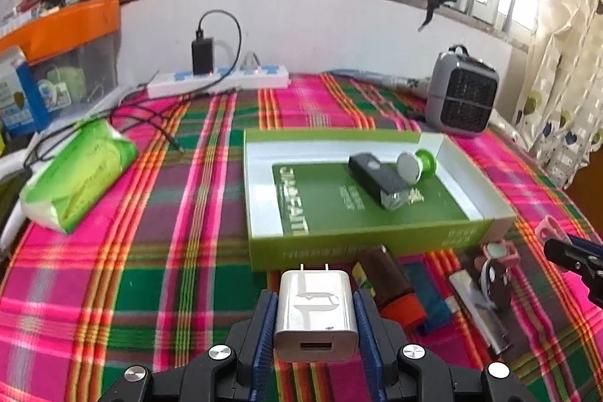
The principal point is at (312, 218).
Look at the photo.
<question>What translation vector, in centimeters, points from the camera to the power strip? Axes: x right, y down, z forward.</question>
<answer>(-14.8, -23.6, 43.3)</answer>
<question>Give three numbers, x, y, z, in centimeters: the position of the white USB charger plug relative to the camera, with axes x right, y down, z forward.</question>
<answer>(0.1, 3.5, 10.1)</answer>
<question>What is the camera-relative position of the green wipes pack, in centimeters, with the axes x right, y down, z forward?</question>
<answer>(-22.5, -4.4, 20.3)</answer>
